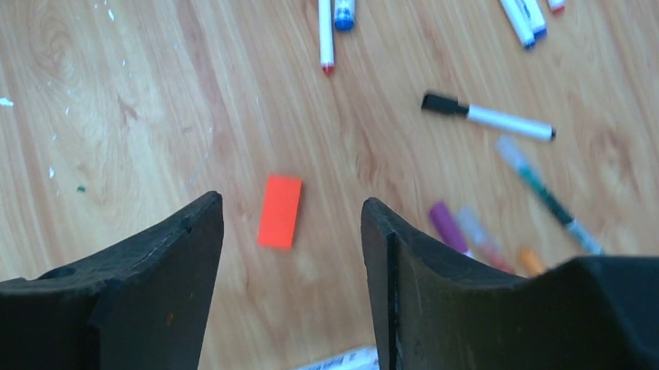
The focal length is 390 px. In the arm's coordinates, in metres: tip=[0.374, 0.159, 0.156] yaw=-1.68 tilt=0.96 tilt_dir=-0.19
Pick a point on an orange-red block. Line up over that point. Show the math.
Orange-red block: at (282, 195)
Going straight down, the gripper lands at: (281, 196)
Offset right in the picture ≈ 0.001 m
Offset up in the picture ≈ 0.001 m
Picture right, in the arm's axes = (cos(yaw), sin(yaw)) = (cos(-1.68), sin(-1.68)) = (-0.109, -0.994)
Picture up, in the arm's axes = (-sin(yaw), cos(yaw)) = (0.994, -0.109)
Move = offset right · picture right + offset up · picture up = 0.001 · (-0.109, -0.994) + 0.001 · (0.994, -0.109) = (0.001, -0.001) m
Goal = tip + move = (0.374, 0.159) + (0.001, -0.001) = (0.375, 0.158) m
Distance to move = √(0.001² + (-0.001)²) = 0.001 m
Lined up to begin with (within 0.02 m)? 0.001 < 0.02, so yes
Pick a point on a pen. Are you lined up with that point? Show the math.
Pen: at (510, 152)
Going straight down, the gripper lands at: (281, 196)
Offset right in the picture ≈ 0.176 m
Offset up in the picture ≈ 0.031 m
Picture right, in the arm's axes = (cos(yaw), sin(yaw)) = (cos(-1.68), sin(-1.68)) = (-0.109, -0.994)
Picture up, in the arm's axes = (-sin(yaw), cos(yaw)) = (0.994, -0.109)
Move = offset right · picture right + offset up · picture up = 0.176 · (-0.109, -0.994) + 0.031 · (0.994, -0.109) = (0.012, -0.178) m
Goal = tip + move = (0.374, 0.159) + (0.012, -0.178) = (0.386, -0.019) m
Distance to move = √(0.012² + (-0.178)²) = 0.178 m
Lined up (within 0.02 m)? 0.178 ≥ 0.02, so no
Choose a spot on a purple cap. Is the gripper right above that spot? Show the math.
Purple cap: at (440, 215)
Going straight down, the gripper lands at: (281, 196)
Offset right in the picture ≈ 0.115 m
Offset up in the picture ≈ -0.016 m
Picture right, in the arm's axes = (cos(yaw), sin(yaw)) = (cos(-1.68), sin(-1.68)) = (-0.109, -0.994)
Picture up, in the arm's axes = (-sin(yaw), cos(yaw)) = (0.994, -0.109)
Move = offset right · picture right + offset up · picture up = 0.115 · (-0.109, -0.994) + (-0.016) · (0.994, -0.109) = (-0.028, -0.113) m
Goal = tip + move = (0.374, 0.159) + (-0.028, -0.113) = (0.346, 0.046) m
Distance to move = √((-0.028)² + (-0.113)²) = 0.116 m
Lined up (within 0.02 m)? 0.116 ≥ 0.02, so no
